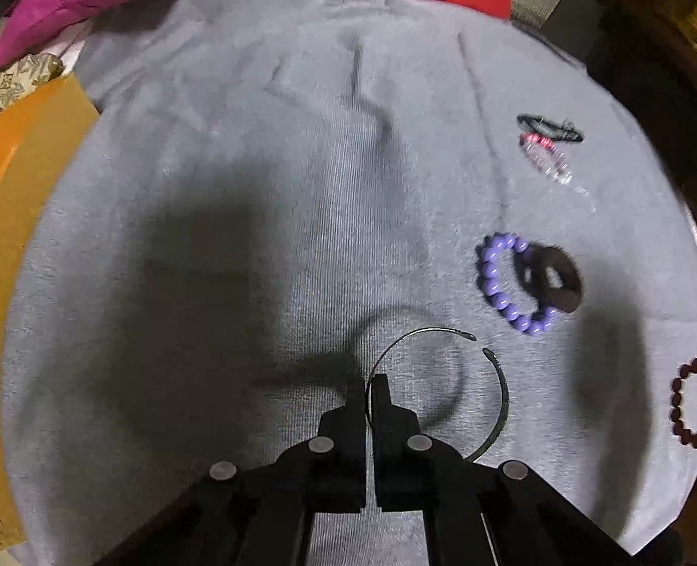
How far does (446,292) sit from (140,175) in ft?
0.67

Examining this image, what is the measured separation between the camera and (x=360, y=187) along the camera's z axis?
171 mm

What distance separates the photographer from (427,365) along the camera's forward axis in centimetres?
14.1

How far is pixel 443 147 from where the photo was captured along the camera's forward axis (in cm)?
18.8

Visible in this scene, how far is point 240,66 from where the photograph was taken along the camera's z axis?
0.678 ft

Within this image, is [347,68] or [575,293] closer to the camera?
[575,293]

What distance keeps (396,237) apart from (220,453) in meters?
0.14

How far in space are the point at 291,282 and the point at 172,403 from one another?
85 millimetres

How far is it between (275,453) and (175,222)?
5.24 inches

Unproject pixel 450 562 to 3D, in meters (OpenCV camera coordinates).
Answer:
(0.018, 0.051, 0.037)

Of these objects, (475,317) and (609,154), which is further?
(609,154)

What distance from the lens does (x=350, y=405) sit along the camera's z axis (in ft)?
0.33

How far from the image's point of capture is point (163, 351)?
0.13 meters

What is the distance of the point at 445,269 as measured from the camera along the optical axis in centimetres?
15.9

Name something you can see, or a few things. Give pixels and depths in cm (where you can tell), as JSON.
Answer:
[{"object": "black hair tie", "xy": [549, 129]}, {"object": "grey cloth", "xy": [262, 185], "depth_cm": 16.7}, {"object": "thin dark metal bangle", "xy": [504, 397]}, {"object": "black ring", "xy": [557, 281]}, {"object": "purple bead bracelet", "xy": [494, 286]}]

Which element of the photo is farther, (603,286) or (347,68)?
(347,68)

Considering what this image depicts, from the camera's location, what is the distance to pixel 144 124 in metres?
0.18

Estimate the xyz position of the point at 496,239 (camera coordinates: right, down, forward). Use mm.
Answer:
(84, -26, 163)
